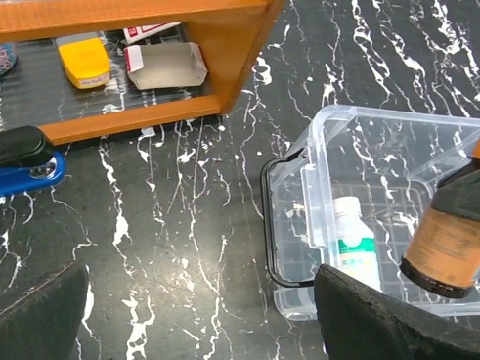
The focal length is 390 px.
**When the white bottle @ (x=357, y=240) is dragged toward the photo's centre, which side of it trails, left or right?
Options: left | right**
right

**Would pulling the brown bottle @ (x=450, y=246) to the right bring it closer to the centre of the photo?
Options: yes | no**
no

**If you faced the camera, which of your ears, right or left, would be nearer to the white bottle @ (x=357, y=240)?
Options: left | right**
left

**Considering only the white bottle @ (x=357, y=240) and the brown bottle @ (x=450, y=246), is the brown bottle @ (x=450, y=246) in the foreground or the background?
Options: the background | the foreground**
the foreground

